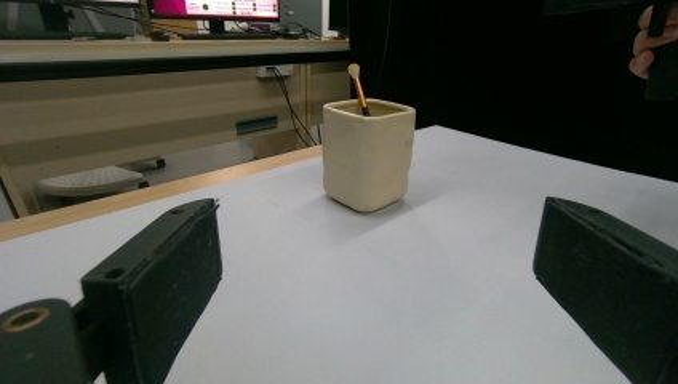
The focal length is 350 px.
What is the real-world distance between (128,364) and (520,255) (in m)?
0.33

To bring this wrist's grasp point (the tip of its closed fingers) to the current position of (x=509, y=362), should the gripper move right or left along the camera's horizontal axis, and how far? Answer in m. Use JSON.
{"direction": "right", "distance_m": 0.096}

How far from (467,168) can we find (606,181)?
182mm

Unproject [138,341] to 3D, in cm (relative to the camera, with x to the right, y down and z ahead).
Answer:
(-3.5, 2.6, 6.0)

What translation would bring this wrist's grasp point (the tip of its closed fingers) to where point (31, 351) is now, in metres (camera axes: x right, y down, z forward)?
(-0.053, 0.015, -0.065)

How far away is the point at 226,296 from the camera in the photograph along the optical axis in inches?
10.39

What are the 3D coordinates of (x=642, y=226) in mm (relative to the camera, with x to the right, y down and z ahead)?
(320, 36, 364)

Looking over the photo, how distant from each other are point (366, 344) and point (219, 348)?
9.5 centimetres

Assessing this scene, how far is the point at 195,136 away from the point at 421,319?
1424 millimetres

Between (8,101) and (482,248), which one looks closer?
(482,248)

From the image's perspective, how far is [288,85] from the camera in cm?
163.1

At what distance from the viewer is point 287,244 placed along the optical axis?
0.33 metres

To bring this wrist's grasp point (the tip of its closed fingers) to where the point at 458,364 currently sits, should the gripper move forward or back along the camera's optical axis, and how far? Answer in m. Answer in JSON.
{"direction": "forward", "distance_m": 0.100}

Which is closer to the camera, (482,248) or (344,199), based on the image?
(482,248)

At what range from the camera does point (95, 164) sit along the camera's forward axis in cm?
126.4

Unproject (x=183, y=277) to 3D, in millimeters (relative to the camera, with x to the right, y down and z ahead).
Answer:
(-34, 18, 75)

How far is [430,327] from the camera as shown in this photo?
9.44 inches

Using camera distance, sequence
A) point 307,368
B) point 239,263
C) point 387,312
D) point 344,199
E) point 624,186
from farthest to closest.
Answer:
point 624,186
point 344,199
point 239,263
point 387,312
point 307,368

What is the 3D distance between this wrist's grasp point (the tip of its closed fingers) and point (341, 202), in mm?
283

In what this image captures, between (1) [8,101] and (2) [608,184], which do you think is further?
(1) [8,101]

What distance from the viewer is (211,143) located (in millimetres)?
1517

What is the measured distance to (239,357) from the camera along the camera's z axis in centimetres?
21.6

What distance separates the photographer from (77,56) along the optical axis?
3.555 ft

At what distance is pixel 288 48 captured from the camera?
1.38 meters

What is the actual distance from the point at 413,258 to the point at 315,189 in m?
0.17

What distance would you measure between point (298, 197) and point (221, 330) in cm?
20.7

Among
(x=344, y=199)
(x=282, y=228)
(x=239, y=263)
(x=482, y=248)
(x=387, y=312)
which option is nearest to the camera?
(x=387, y=312)
